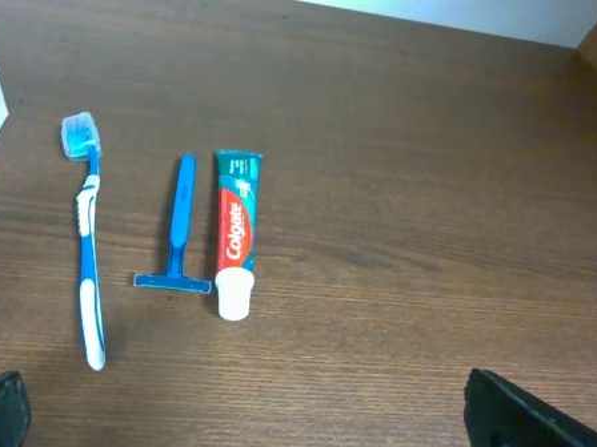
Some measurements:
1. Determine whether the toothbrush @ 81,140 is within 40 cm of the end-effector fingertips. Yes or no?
yes
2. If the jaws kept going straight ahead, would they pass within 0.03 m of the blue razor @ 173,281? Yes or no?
no
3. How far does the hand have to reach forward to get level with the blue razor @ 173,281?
14.6 cm
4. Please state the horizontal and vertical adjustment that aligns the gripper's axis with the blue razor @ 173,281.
3.7 cm left; 5.6 cm down
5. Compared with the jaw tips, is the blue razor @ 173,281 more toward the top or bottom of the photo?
top
